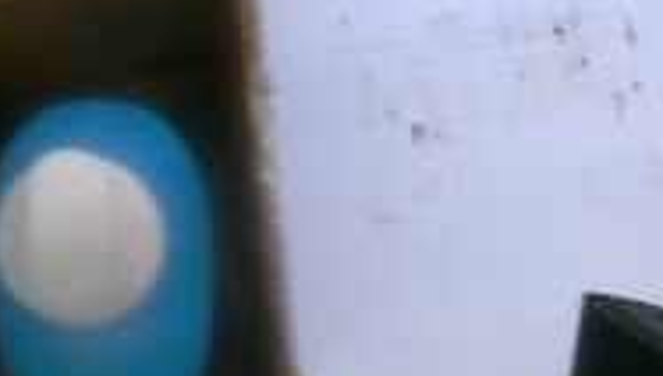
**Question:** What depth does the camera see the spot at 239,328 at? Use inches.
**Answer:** ~12.5 inches

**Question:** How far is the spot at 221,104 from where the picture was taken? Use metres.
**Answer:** ~0.322 metres

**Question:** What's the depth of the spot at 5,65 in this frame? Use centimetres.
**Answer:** ~24.3 centimetres

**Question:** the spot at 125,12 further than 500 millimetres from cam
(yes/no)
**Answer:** no

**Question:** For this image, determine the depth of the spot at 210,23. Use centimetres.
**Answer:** ~26.0 centimetres

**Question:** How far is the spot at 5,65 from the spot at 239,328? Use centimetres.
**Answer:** ~14.1 centimetres

